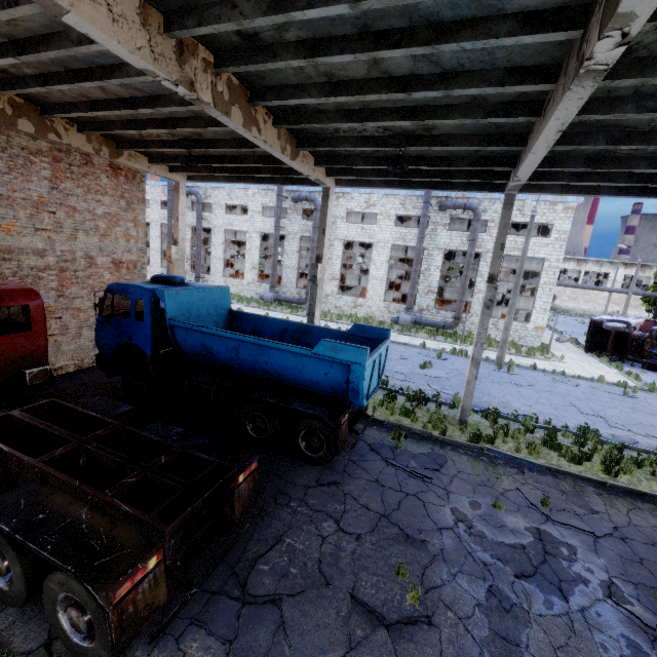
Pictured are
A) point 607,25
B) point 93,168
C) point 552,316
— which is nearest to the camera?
point 607,25

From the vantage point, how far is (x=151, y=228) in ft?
127

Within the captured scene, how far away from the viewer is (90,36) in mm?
4332

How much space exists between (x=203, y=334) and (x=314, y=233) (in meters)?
23.2

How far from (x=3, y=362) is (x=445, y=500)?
10167 millimetres

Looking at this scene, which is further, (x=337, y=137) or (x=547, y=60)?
(x=337, y=137)

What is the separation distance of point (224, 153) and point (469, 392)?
11614mm

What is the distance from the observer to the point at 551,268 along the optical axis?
25.1 meters

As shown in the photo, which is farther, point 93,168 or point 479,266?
point 479,266

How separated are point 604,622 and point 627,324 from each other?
26.1m

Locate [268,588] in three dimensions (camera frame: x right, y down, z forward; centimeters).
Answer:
(-92, 398, 503)

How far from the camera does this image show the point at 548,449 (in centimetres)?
1038

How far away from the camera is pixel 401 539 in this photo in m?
6.31

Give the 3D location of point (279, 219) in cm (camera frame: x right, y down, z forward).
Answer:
(-466, -1044, 3138)

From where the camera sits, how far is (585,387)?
17.2 metres

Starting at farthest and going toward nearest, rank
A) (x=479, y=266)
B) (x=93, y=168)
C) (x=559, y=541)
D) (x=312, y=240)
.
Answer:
(x=312, y=240) > (x=479, y=266) > (x=93, y=168) > (x=559, y=541)

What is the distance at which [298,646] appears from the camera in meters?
4.39

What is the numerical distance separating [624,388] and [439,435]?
14.7 metres

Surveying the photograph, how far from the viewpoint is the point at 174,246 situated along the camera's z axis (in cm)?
1451

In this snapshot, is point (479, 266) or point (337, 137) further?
point (479, 266)

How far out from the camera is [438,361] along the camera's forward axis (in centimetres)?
1891

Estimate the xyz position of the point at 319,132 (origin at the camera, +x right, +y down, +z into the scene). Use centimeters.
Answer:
(-23, -515, 865)

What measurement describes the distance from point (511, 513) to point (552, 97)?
321 inches
